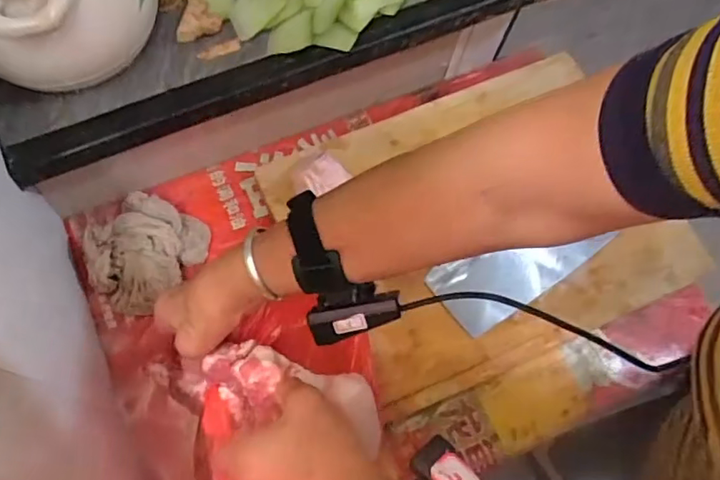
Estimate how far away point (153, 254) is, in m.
0.55
